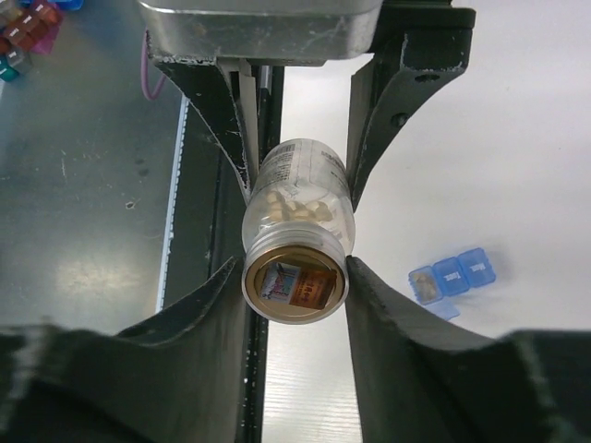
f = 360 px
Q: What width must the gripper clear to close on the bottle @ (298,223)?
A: 0.052 m
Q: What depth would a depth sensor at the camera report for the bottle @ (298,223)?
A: 0.138 m
